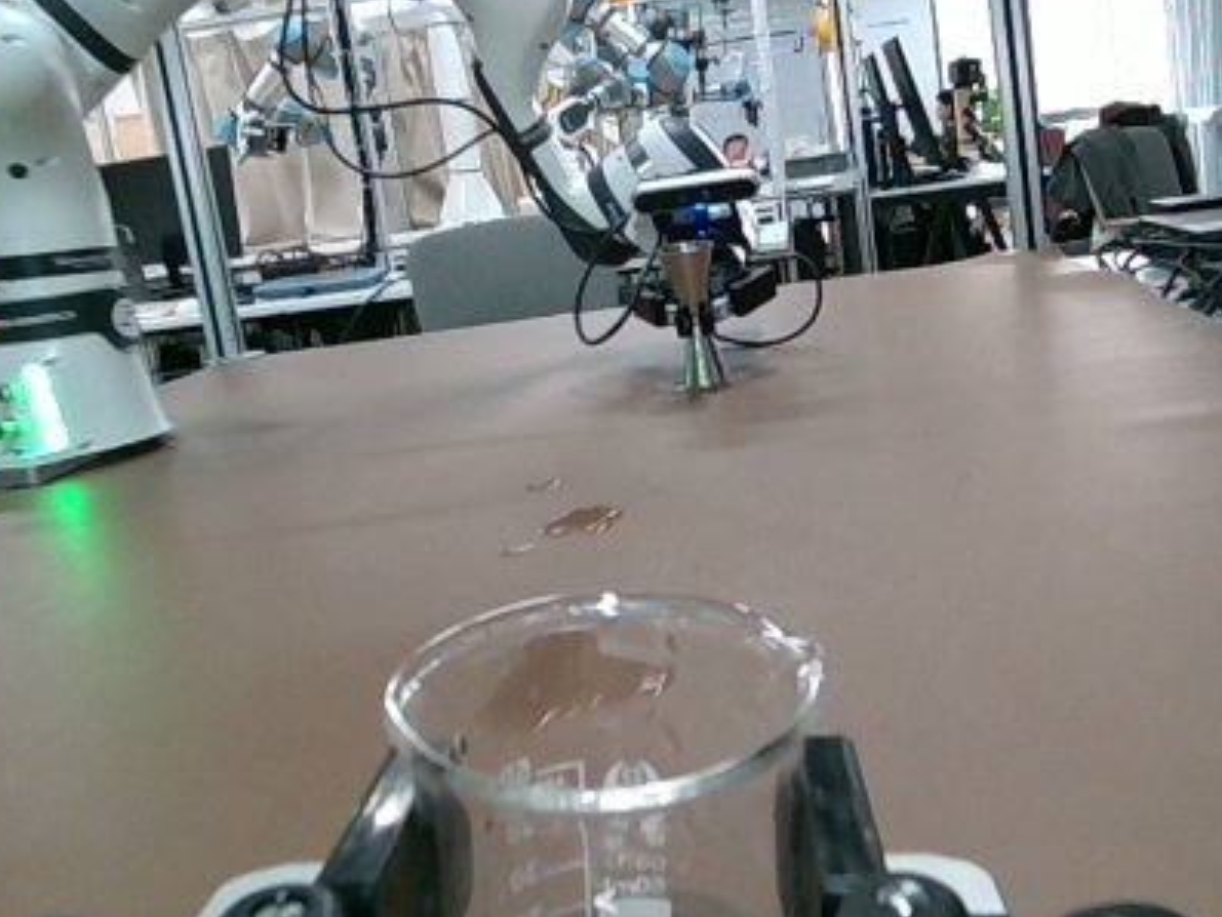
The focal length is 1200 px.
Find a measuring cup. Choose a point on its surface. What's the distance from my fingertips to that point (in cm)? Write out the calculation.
Where the fingertips would meet: at (624, 792), depth ≈ 16.4 cm
Measuring cup: at (604, 746), depth ≈ 15.5 cm
Forward = object depth − fingertip depth = 15.5 − 16.4 = -0.9 cm
Right of the fingertips ≈ -0.2 cm
Down from the fingertips ≈ -0.9 cm
Total distance = √(forward² + right² + down²) = √((-0.9)² + (-0.2)² + (-0.9)²) = 1.3 cm
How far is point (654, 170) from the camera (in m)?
1.04
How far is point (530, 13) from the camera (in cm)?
111.7
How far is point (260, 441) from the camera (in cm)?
106.3
